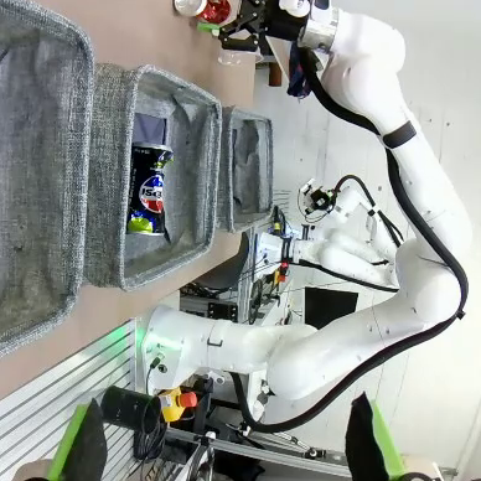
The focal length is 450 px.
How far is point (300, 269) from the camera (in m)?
3.086
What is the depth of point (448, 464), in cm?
357.0
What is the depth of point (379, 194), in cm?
325.3
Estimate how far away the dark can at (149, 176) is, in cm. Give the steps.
Actual size ~ 10.9 cm
Edges: (146, 234), (152, 144)
Size in the image = sqrt((152 - 146)**2 + (234 - 144)**2) = 90 px
Distance = focal length * actual size / size in the image = 450 * 10.9 / 90 = 54.5 cm
